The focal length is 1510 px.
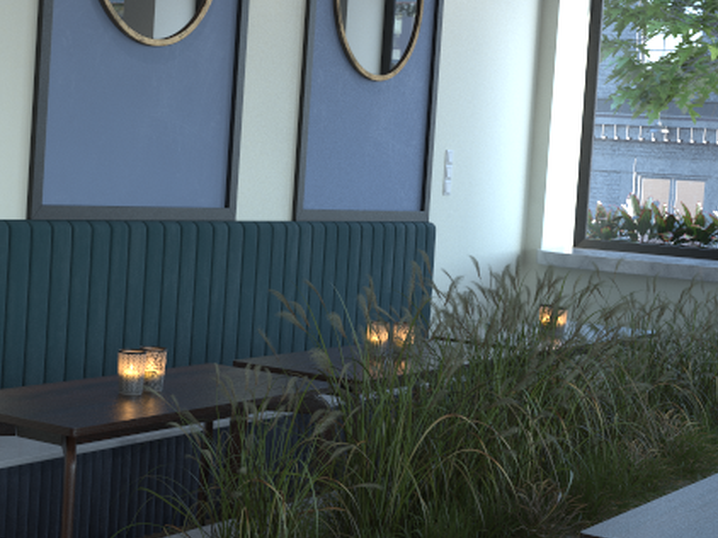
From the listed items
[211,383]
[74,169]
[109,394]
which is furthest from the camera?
[74,169]

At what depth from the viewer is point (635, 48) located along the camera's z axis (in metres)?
9.34

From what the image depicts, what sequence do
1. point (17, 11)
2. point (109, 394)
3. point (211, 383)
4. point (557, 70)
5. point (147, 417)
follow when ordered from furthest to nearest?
1. point (557, 70)
2. point (17, 11)
3. point (211, 383)
4. point (109, 394)
5. point (147, 417)

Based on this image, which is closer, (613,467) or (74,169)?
(613,467)

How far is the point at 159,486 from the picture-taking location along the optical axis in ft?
17.4

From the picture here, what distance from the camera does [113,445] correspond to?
5.01m

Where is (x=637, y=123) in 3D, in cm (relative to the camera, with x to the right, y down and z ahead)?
(168, -88, 934)

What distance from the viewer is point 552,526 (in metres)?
3.80

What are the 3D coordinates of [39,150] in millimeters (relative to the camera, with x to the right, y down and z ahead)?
(-1157, -429, 5392)

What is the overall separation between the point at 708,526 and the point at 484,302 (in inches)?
225

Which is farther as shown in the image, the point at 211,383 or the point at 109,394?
the point at 211,383

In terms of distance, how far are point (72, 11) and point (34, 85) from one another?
1.14 ft

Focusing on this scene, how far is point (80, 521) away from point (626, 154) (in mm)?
5326

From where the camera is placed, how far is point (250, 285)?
6557 mm

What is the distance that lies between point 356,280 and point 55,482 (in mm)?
2770

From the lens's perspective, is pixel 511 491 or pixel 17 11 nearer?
pixel 511 491

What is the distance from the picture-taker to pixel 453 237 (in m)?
8.37

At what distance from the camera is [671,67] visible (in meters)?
9.23

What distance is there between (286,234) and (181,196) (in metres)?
0.73

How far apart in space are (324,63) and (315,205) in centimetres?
66

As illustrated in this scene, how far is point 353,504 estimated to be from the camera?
143 inches

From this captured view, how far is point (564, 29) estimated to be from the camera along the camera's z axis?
30.0ft

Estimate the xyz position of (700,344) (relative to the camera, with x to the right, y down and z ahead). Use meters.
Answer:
(1.23, 0.27, 5.63)
